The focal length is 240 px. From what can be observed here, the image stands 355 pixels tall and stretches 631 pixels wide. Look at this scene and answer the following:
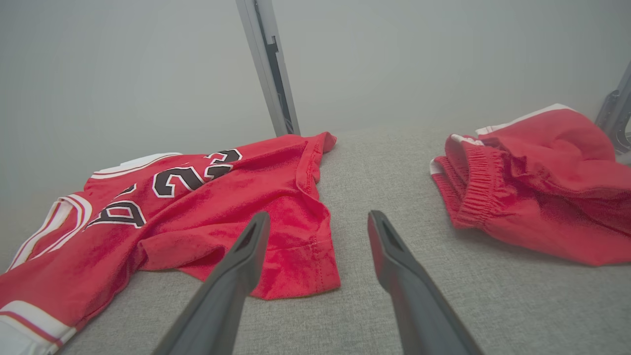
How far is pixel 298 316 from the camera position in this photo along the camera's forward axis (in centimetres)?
15.9

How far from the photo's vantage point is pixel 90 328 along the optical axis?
0.575 feet

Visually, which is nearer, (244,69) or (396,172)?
(396,172)

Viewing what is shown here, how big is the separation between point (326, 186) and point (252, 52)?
474mm

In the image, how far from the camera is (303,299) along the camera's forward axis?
0.548 feet

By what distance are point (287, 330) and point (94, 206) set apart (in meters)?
0.298

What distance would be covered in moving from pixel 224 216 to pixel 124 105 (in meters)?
0.623

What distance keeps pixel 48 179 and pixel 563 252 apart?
1142 millimetres

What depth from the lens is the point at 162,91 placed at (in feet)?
2.022

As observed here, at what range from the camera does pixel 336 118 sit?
696 millimetres

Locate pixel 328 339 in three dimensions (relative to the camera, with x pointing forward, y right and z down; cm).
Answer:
(14.6, 0.8, 9.7)

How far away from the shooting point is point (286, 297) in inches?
6.66

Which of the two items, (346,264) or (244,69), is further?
(244,69)

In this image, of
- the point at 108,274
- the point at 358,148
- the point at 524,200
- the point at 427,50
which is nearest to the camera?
the point at 524,200

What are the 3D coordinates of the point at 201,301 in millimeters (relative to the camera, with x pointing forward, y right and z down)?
(62, -29, 31)

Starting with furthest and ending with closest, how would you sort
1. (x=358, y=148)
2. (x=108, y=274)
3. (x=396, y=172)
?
(x=358, y=148) > (x=396, y=172) > (x=108, y=274)

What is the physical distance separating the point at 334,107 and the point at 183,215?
1.754 feet

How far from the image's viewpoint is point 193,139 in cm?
69.1

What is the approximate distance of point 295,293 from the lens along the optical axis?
6.65 inches

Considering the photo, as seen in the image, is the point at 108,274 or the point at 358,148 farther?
the point at 358,148

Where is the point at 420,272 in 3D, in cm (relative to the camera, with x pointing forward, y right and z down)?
(7.2, 3.1, 2.8)

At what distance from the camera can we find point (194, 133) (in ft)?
2.242

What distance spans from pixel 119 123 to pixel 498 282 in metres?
0.844
